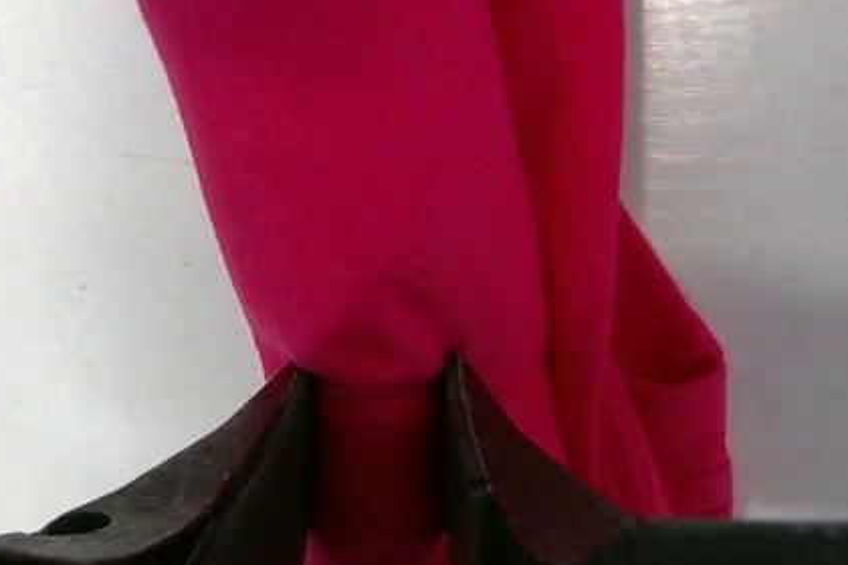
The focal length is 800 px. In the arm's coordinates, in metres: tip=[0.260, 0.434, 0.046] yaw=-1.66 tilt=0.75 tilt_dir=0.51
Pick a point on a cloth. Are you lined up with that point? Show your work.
Cloth: pixel (354, 103)
Where the gripper would land, going straight down: (381, 380)
Error right in the image ≈ 0.002 m
Error up in the image ≈ 0.051 m
Image right, in the arm's axes = (cos(yaw), sin(yaw)) = (cos(-1.66), sin(-1.66)) = (-0.089, -0.996)
Image up, in the arm's axes = (-sin(yaw), cos(yaw)) = (0.996, -0.089)
Move = error right × image right + error up × image up = 0.002 × (-0.089, -0.996) + 0.051 × (0.996, -0.089) = (0.051, -0.007) m
Target = tip + move = (0.260, 0.434) + (0.051, -0.007) = (0.311, 0.427) m
Length of the move = √(0.051² + (-0.007)²) = 0.051 m
Lined up (within 0.02 m)? 0.051 ≥ 0.02, so no
